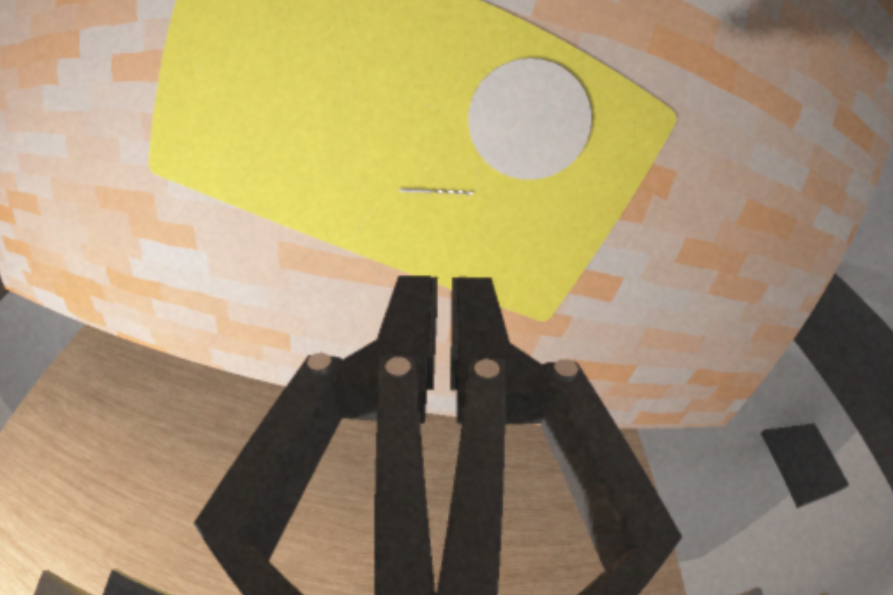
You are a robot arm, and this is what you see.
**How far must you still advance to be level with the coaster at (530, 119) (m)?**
About 0.210 m

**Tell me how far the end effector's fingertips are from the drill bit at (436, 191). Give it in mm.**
About 219 mm

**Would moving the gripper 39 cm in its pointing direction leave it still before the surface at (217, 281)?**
No

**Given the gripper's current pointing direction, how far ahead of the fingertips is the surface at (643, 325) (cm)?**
About 21.3 cm

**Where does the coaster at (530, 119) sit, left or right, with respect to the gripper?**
Right

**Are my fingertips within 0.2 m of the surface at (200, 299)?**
No

